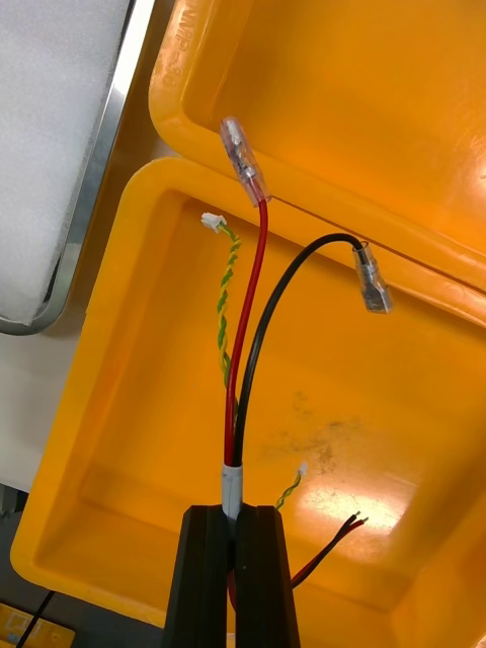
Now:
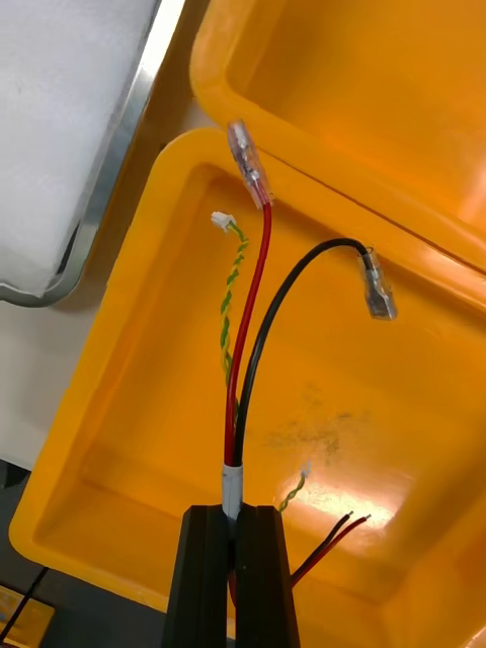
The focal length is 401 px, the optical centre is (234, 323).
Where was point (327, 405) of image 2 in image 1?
[316, 414]
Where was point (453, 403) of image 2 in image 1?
[441, 405]
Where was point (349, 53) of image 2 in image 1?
[308, 74]
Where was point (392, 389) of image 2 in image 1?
[379, 394]
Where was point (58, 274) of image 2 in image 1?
[45, 302]
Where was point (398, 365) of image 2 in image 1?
[383, 370]
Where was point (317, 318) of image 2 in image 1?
[299, 329]
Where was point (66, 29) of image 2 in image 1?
[38, 72]
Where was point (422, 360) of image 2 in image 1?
[407, 365]
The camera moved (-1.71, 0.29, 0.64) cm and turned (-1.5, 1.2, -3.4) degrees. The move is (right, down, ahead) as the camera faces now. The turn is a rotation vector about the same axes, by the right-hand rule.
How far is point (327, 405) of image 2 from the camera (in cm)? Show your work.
In image 1: (316, 414)
Lens distortion: small
Corrected for the turn = (316, 414) rotated by (1.5, -1.2, 3.4) degrees = (302, 407)
Parallax in x = 302 - 327 = -25 px
Pixels from centre = 302 - 234 = 68 px
Depth = (focal length · move right - pixels from centre · move ahead) / parallax = (401 · (-1.71) - 68 · 0.64) / (-25) = (-685.71 - 43.52) / (-25) = -729.23 / (-25) = 29.2 cm
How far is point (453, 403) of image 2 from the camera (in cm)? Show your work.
In image 1: (441, 405)
Lens distortion: small
Corrected for the turn = (441, 405) rotated by (1.5, -1.2, 3.4) degrees = (425, 405)
Parallax in x = 425 - 453 = -28 px
Pixels from centre = 425 - 234 = 191 px
Depth = (focal length · move right - pixels from centre · move ahead) / parallax = (401 · (-1.71) - 191 · 0.64) / (-28) = (-685.71 - 122.24) / (-28) = -807.95 / (-28) = 28.9 cm
